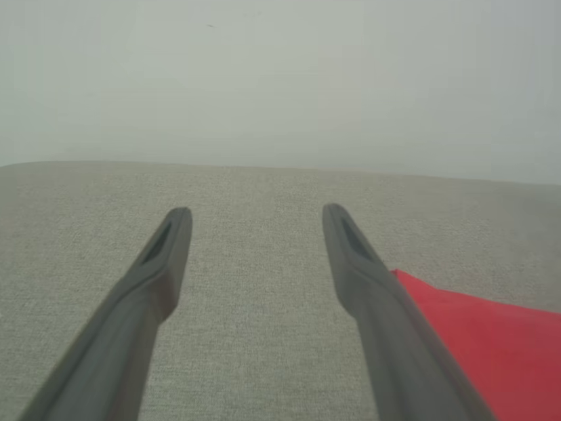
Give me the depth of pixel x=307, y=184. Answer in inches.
16.9 inches
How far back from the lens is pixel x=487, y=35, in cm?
53.6 centimeters
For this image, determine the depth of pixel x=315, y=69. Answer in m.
0.554 meters
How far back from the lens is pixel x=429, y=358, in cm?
6.1 centimeters
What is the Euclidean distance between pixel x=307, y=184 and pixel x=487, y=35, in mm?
417 millimeters
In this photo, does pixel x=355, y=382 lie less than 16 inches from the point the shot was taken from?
Yes
